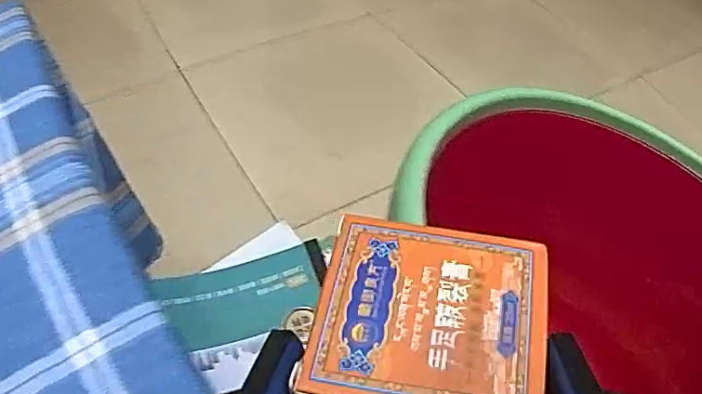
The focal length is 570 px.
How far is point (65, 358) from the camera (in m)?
0.166
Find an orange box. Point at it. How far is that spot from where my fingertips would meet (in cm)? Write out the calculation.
Where the fingertips would meet: at (428, 346), depth ≈ 13.1 cm
Orange box: at (423, 369), depth ≈ 10.4 cm
Ahead = object depth − fingertip depth = 10.4 − 13.1 = -2.7 cm
Right of the fingertips ≈ -0.1 cm
Down from the fingertips ≈ -0.3 cm
Total distance = √(ahead² + right² + down²) = √((-2.7)² + (-0.1)² + (-0.3)²) = 2.7 cm
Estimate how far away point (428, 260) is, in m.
0.120
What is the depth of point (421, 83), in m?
1.210
